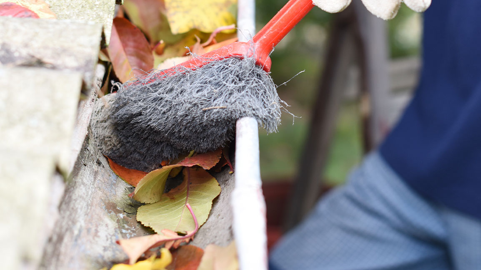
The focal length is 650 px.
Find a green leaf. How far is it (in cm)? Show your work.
Pixel: (177, 201)
Edge pixels: (146, 226), (216, 181)
Span in pixels = sqrt((216 - 146)**2 + (226 - 181)**2) = 83 px
True span ~ 5.3 cm
Distance = focal length * true span / span in pixels = 650 * 5.3 / 83 = 41.5 cm
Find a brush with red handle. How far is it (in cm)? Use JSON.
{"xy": [218, 82], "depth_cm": 40.7}
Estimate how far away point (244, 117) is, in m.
0.399
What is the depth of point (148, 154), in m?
0.427
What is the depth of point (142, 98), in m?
0.406
